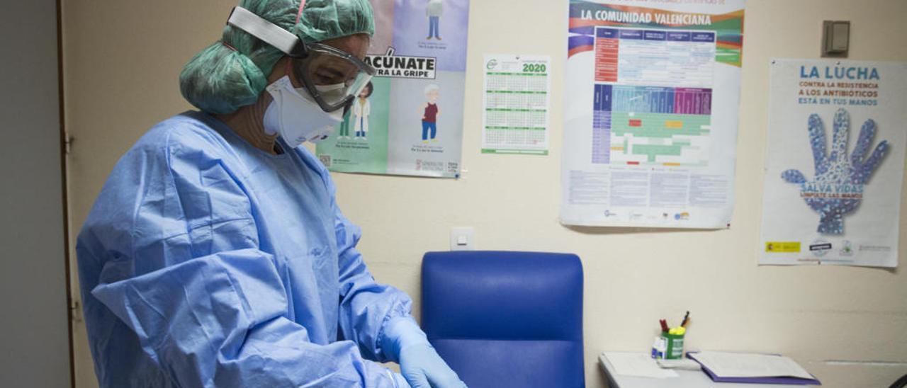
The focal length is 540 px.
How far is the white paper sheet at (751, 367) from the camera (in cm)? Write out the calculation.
Edges: (689, 353), (813, 378)
True size ≈ 40.5 cm
Size in pixels = √((813 − 689)² + (378 − 353)²) = 126 px
Depth = focal length × true size / size in pixels = 540 × 40.5 / 126 = 173.6 cm
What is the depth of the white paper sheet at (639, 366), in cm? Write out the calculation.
Edges: (599, 356), (679, 375)
True size ≈ 26.1 cm
Size in pixels = √((679 − 599)² + (375 − 356)²) = 82 px
Depth = focal length × true size / size in pixels = 540 × 26.1 / 82 = 171.9 cm
